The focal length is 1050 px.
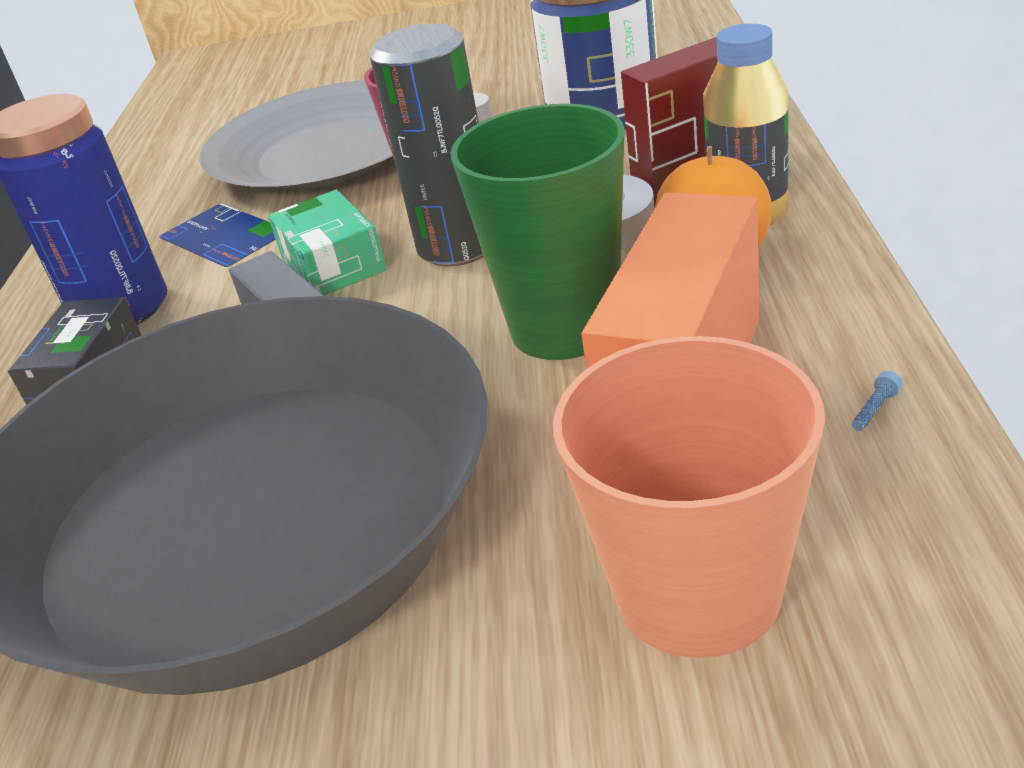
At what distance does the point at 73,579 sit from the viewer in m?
0.466

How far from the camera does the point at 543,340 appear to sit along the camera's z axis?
541 mm

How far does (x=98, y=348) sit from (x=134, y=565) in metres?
0.151

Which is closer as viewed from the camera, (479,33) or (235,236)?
(235,236)

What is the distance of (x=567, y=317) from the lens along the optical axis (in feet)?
1.734

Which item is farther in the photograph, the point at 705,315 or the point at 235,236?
the point at 235,236

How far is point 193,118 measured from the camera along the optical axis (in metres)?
0.917

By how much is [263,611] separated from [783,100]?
0.388 meters

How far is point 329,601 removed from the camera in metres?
0.432

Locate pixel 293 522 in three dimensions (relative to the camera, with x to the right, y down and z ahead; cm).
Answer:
(-9.9, 6.3, 47.4)

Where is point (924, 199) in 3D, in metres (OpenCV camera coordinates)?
(0.851, -0.381, 2.164)

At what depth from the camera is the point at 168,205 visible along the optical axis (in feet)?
2.557

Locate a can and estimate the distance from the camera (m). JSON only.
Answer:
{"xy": [428, 133], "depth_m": 0.586}

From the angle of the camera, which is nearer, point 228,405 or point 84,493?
point 84,493

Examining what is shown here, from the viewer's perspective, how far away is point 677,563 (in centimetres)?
34.5

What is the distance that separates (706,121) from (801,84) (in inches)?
90.12

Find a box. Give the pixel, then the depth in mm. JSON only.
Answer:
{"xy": [328, 242], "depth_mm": 624}

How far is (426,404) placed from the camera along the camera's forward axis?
51.2 centimetres

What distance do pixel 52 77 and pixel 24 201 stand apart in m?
3.592
